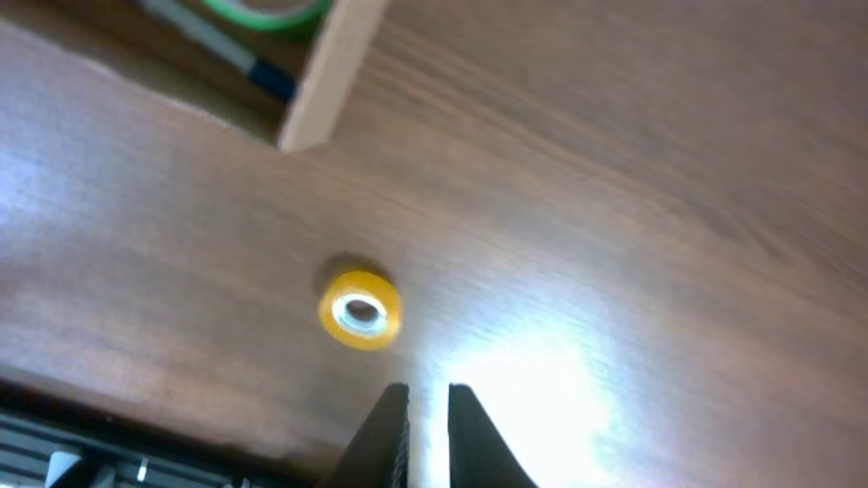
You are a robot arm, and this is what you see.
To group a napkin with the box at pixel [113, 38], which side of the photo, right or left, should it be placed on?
Left.
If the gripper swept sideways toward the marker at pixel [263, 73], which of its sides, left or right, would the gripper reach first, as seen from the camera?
Right.
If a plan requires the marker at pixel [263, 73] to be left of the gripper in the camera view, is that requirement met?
Yes.
